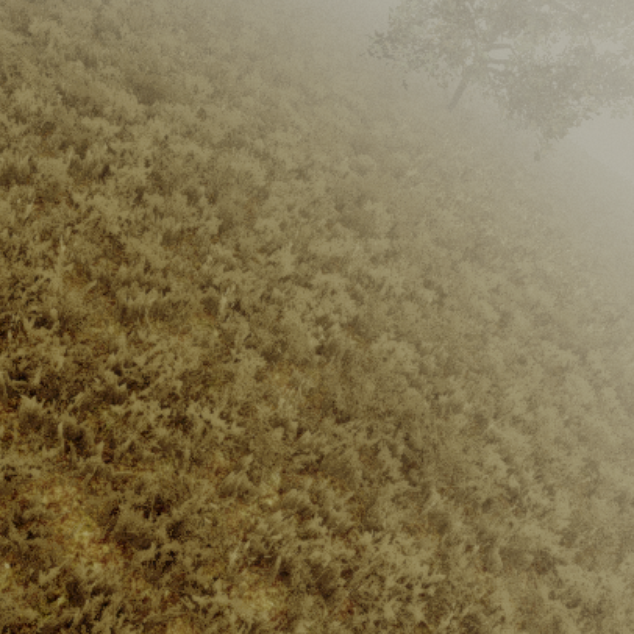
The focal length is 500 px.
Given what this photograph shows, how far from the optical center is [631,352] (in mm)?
9760

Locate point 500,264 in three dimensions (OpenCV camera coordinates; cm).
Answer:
(394, -117, 1052)

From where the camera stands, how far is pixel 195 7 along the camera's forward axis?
1303 centimetres

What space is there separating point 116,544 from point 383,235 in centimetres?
632

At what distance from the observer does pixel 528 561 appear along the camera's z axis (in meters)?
5.47

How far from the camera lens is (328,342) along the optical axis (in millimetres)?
6390

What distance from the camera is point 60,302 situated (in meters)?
4.93

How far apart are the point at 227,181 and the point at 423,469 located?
17.3ft

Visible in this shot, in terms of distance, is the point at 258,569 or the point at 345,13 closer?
the point at 258,569

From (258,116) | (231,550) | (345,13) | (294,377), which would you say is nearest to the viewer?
(231,550)

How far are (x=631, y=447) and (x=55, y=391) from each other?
804cm

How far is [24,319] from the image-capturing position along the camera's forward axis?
425 centimetres

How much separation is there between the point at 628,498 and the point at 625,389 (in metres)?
3.09

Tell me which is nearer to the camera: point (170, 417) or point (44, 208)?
point (170, 417)

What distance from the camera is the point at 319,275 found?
6.82 metres

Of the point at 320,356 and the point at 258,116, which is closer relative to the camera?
the point at 320,356

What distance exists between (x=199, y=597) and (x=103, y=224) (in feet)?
12.9

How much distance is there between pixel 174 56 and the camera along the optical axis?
10484 mm

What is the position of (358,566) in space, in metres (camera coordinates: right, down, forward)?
(0.38, 2.18, 4.80)

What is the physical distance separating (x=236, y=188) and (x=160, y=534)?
5.35 meters

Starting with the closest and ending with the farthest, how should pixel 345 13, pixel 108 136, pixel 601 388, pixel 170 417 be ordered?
pixel 170 417, pixel 108 136, pixel 601 388, pixel 345 13

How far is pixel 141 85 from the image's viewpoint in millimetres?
8420

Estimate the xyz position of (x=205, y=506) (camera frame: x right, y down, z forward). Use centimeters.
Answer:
(-82, 137, 397)
